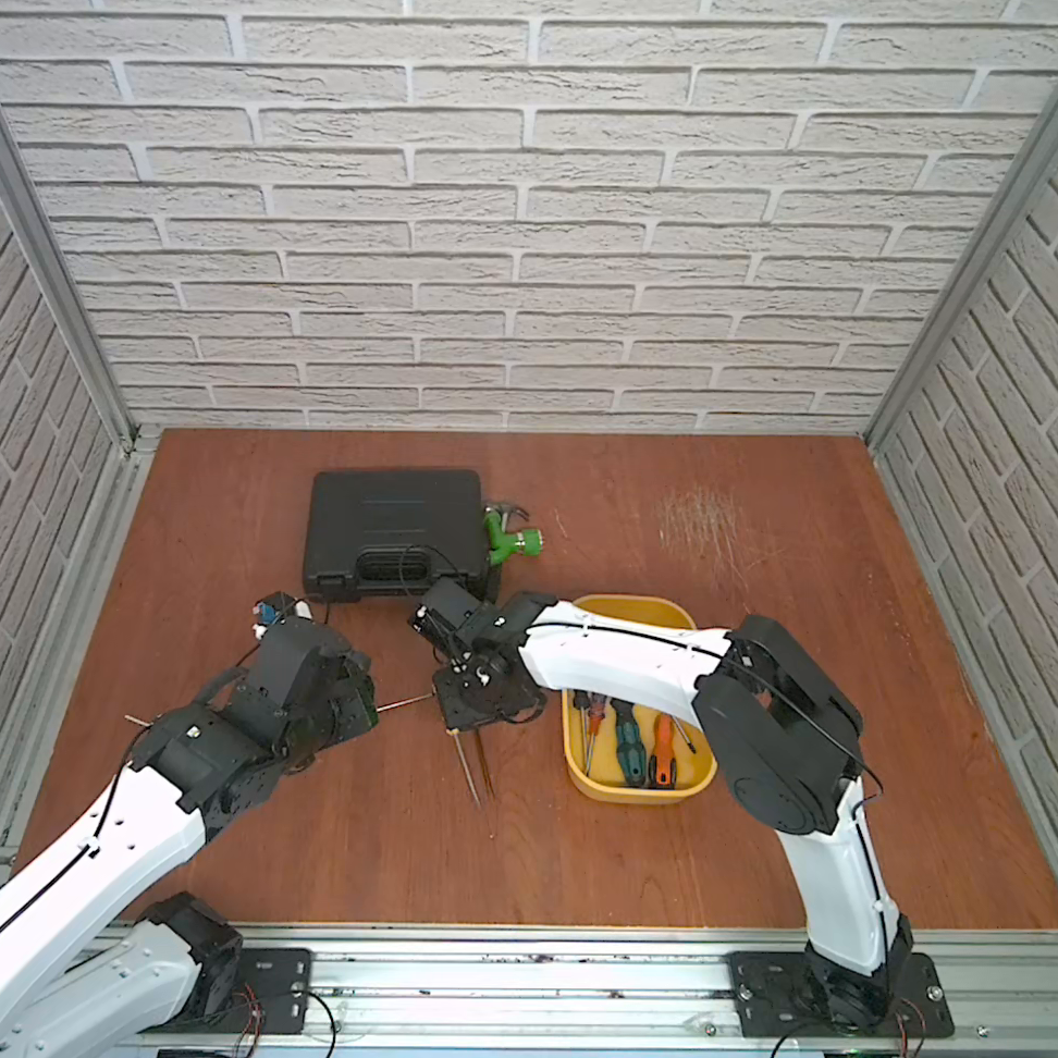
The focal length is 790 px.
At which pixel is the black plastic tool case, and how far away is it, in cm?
(376, 536), 102.3 cm
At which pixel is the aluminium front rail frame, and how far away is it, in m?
(507, 1017), 0.746 m
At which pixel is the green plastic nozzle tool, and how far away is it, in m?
(528, 543), 1.063 m
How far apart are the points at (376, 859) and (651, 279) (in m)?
0.80
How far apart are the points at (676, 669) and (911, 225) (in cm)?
76.6
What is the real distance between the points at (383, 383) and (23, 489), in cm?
50.8
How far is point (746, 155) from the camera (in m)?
0.93
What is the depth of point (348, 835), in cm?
85.4
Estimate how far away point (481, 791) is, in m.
0.88
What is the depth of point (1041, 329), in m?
0.92
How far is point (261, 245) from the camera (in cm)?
102.3
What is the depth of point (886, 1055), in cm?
72.9
